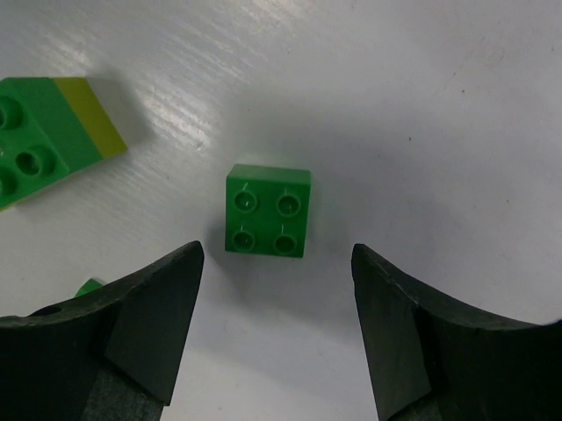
Does the small dark green square lego @ (x=268, y=210) come in narrower than 0.02 metres? Answer yes or no.
Answer: No
Which horizontal direction does the small dark green square lego @ (x=268, y=210) take toward the green-on-yellow-green stacked lego @ (x=44, y=140) in this image, right or left?
Answer: Left
On screen, is the small dark green square lego @ (x=268, y=210) positioned down or up compared with the green-on-yellow-green stacked lego @ (x=44, y=140)?
Answer: Down
